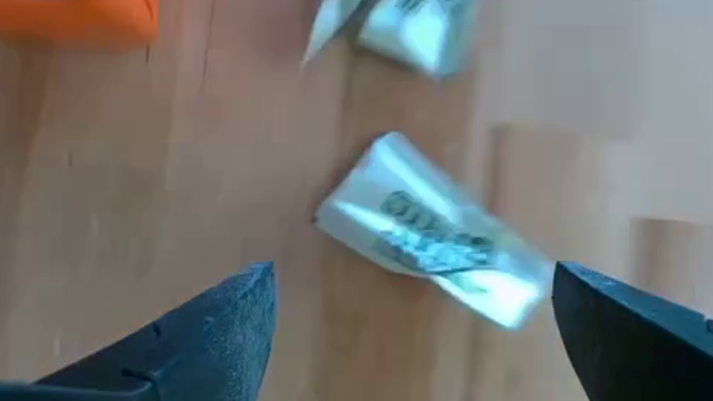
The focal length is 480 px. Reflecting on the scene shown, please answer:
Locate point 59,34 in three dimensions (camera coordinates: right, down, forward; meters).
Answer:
(-0.072, -0.040, 0.118)

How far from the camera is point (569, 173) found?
0.139m

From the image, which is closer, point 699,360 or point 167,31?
point 699,360

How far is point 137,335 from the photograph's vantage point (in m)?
0.073

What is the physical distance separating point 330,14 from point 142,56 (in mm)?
51

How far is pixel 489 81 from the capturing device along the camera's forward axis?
0.449ft

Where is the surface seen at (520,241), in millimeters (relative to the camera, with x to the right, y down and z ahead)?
(48, 12, 138)

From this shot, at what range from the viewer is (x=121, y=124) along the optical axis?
12.7 centimetres

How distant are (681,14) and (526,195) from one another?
0.076 metres

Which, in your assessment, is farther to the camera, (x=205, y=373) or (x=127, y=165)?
(x=127, y=165)

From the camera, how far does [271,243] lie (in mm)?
131

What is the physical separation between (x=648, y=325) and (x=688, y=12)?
119 mm

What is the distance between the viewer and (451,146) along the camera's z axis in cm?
13.6

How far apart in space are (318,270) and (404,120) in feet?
0.158

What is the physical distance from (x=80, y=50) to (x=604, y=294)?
136 millimetres

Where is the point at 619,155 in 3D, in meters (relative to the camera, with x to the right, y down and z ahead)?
(0.079, -0.014, 0.141)

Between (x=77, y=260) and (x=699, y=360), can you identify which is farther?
(x=77, y=260)

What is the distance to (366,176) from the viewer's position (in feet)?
0.401

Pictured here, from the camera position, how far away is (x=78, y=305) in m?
0.126

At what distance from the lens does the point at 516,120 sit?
0.138 metres

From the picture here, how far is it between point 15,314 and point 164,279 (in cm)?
3.7
